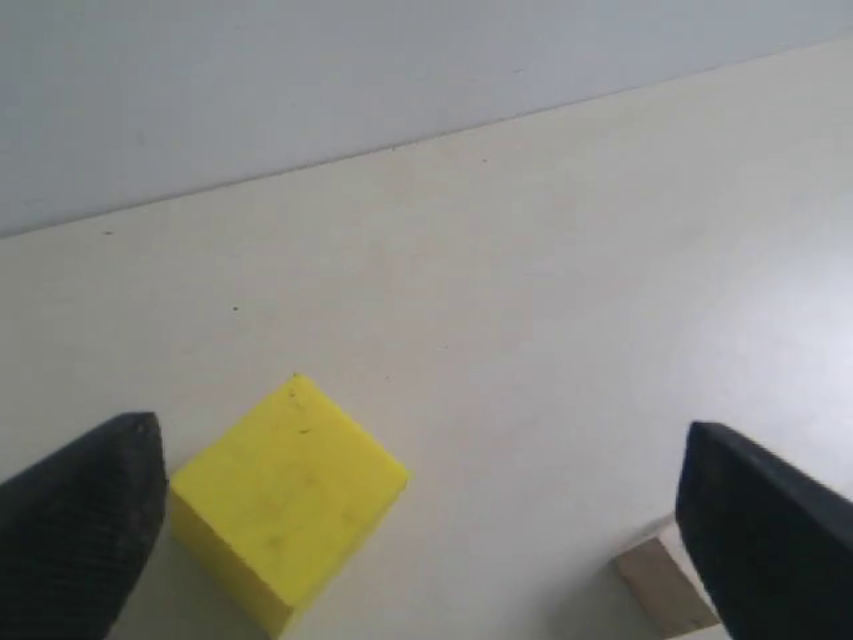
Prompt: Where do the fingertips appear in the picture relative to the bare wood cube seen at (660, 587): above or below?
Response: Above

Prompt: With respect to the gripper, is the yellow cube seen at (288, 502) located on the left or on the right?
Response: Left

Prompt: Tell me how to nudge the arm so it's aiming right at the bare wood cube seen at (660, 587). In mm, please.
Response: Right: 98 millimetres, down: 145 millimetres

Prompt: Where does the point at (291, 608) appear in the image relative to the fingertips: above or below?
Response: Below

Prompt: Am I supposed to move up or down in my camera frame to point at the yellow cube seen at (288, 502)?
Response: Down

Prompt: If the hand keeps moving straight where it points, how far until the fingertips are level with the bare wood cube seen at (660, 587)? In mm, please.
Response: 118 millimetres

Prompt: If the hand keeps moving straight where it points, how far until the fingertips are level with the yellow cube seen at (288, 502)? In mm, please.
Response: 79 millimetres

